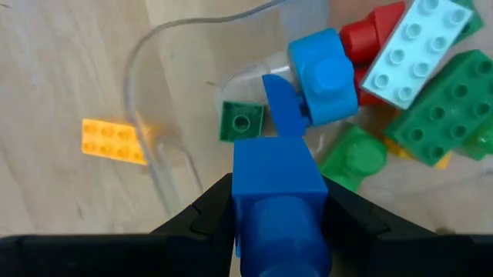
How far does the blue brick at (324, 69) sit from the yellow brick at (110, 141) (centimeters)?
About 18.2cm, straight-line.
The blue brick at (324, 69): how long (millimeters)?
58mm end to end.
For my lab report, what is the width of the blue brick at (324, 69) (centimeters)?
I'd put it at 3.2cm.
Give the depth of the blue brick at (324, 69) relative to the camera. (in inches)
I'd say 5.9in.
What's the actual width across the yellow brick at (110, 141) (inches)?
Maybe 1.2in.
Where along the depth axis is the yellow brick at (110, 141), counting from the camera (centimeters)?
That's 21.4cm.
